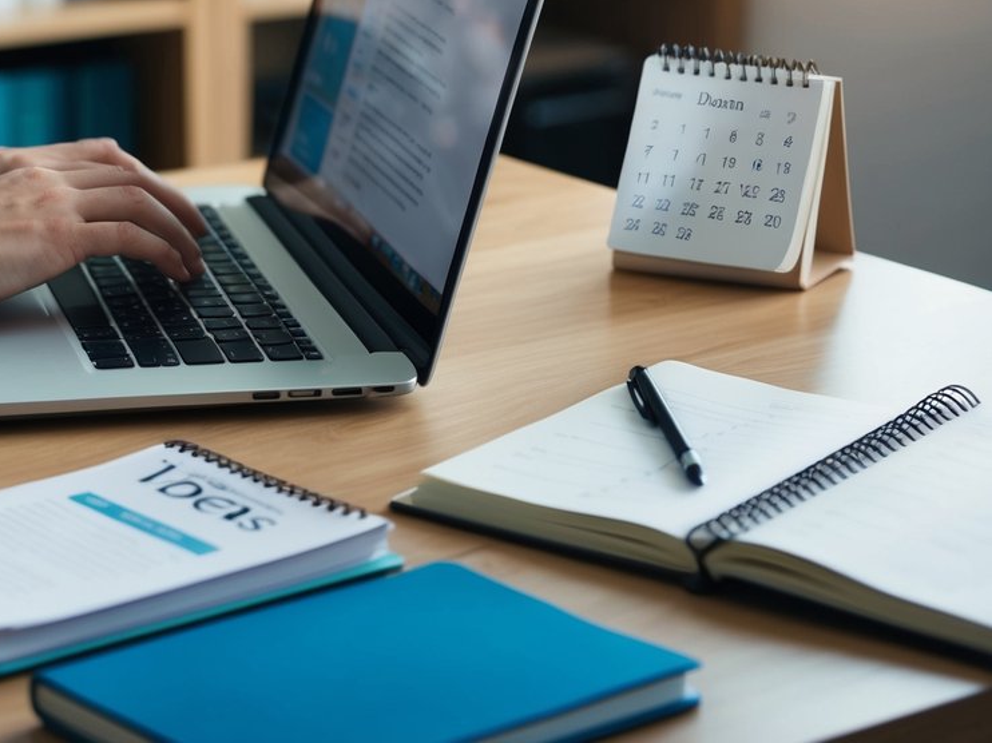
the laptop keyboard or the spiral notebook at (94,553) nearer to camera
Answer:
The spiral notebook is nearer the lens.
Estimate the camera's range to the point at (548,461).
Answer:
4.2 feet, roughly.
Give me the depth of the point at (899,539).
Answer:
The point at (899,539) sits about 3.9 feet away.
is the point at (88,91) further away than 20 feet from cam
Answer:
No
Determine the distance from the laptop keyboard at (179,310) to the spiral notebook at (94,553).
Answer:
Just about 1.0 feet.
